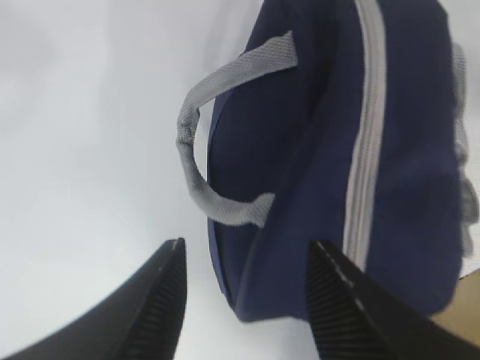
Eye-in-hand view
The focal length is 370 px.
Q1. Give the lateral move that would center the gripper on the zipper. (Unit: m) Round it. Tell me briefly.
A1. About 0.07 m right.

Q2. How far forward until the jaws are level with the zipper? (Unit: m) Round it. Answer in a sentence.
A2. It's 0.13 m.

